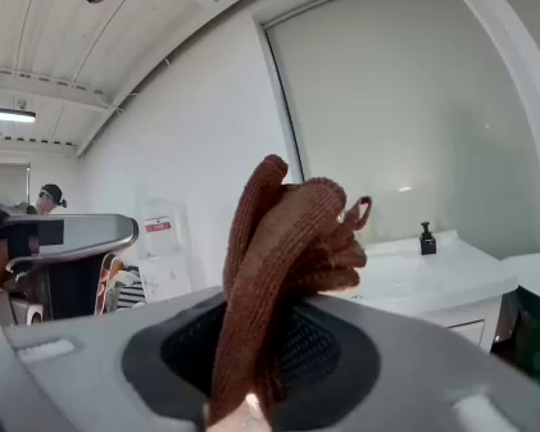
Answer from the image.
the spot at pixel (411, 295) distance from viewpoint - 70.3 centimeters
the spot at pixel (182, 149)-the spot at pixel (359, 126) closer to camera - The spot at pixel (359, 126)
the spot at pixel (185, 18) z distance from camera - 104.5 centimeters
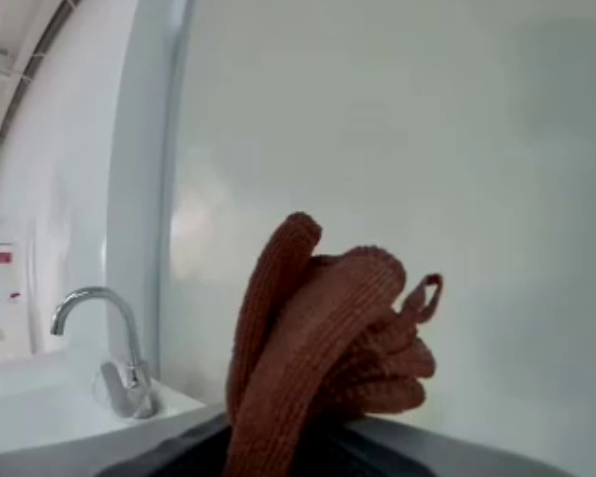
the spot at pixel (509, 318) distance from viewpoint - 37.3 centimeters
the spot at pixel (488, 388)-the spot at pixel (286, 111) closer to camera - The spot at pixel (488, 388)
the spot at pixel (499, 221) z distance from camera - 39.5 centimeters
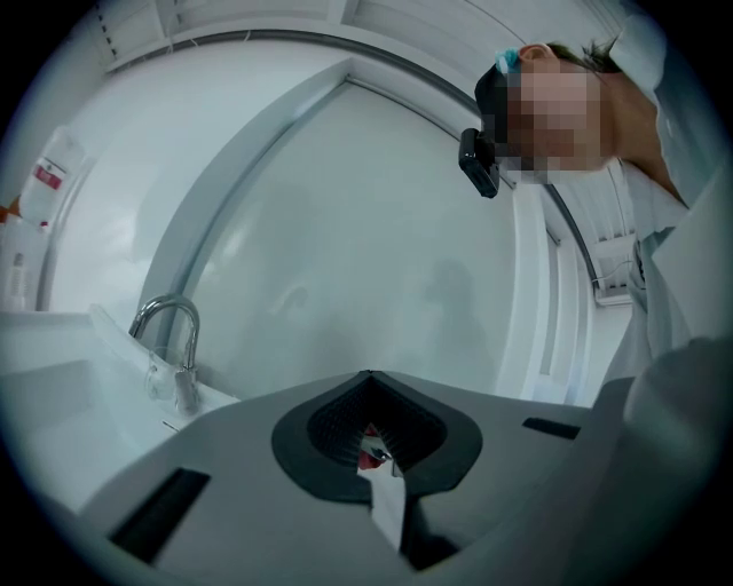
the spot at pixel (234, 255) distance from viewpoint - 48.7 centimeters
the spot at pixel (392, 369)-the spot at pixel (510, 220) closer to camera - The spot at pixel (392, 369)
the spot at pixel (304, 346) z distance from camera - 52.9 centimeters
